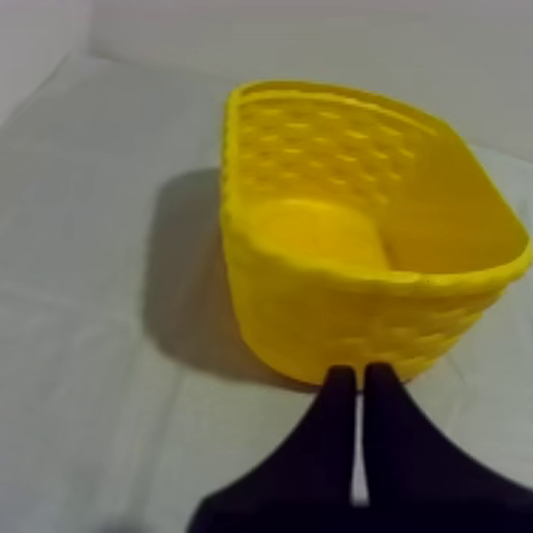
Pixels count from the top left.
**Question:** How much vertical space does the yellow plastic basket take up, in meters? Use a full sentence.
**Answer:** The yellow plastic basket stands 0.114 meters high.

